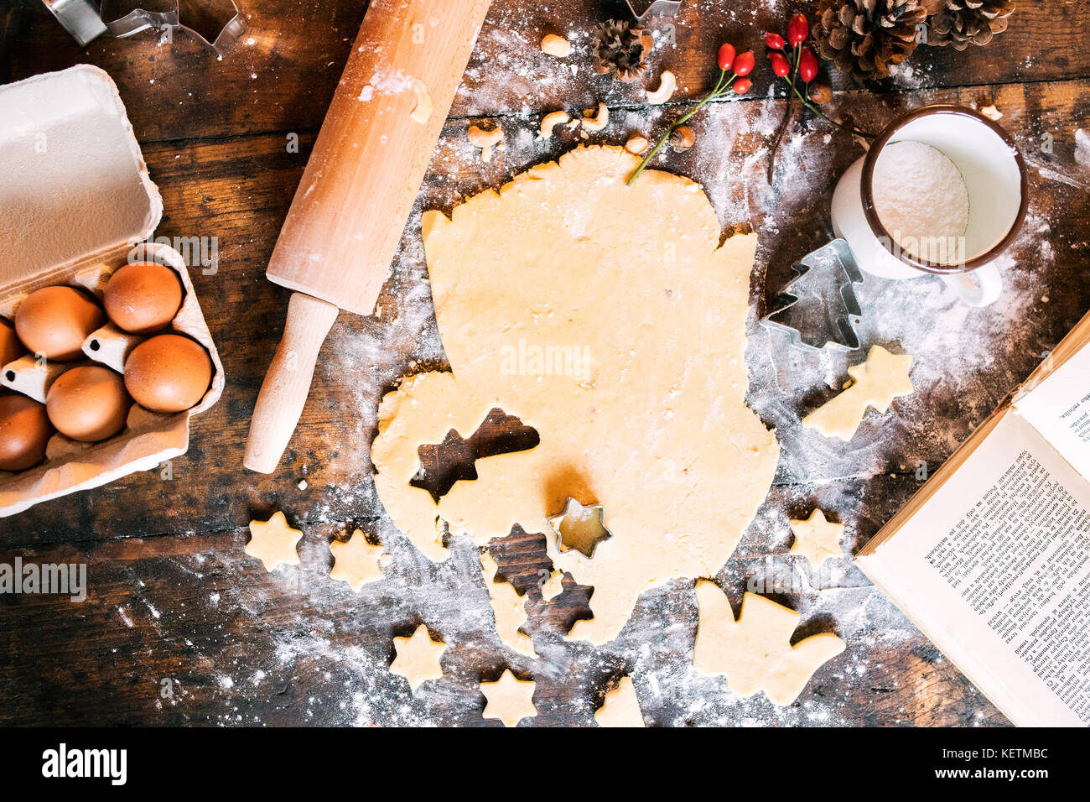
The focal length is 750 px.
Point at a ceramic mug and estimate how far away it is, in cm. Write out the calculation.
Position in the image: (982, 187)
Edge pixels: (853, 254), (1019, 154)
Apparent span = √((1019 − 853)² + (254 − 154)²) = 194 px
True span ≈ 10.2 cm
Distance = focal length × true span ÷ apparent span = 750 × 10.2 ÷ 194 = 39.4 cm
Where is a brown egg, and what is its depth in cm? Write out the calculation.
Position in the image: (57, 322)
Edge pixels: (15, 327), (105, 315)
Apparent span = √((105 − 15)² + (327 − 315)²) = 91 px
True span ≈ 4.5 cm
Distance = focal length × true span ÷ apparent span = 750 × 4.5 ÷ 91 = 37.1 cm
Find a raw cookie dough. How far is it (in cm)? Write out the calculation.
Position in the image: (589, 374)
Edge pixels: (563, 156), (616, 632)
Apparent span = √((616 − 563)² + (632 − 156)²) = 479 px
True span ≈ 27.7 cm
Distance = focal length × true span ÷ apparent span = 750 × 27.7 ÷ 479 = 43.4 cm
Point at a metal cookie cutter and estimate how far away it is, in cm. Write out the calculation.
Position in the image: (820, 300)
Edge pixels: (803, 349), (842, 239)
Apparent span = √((842 − 803)² + (349 − 239)²) = 117 px
True span ≈ 6.7 cm
Distance = focal length × true span ÷ apparent span = 750 × 6.7 ÷ 117 = 42.9 cm
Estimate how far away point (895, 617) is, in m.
0.445
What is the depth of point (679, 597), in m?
0.442
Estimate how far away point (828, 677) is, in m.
0.448
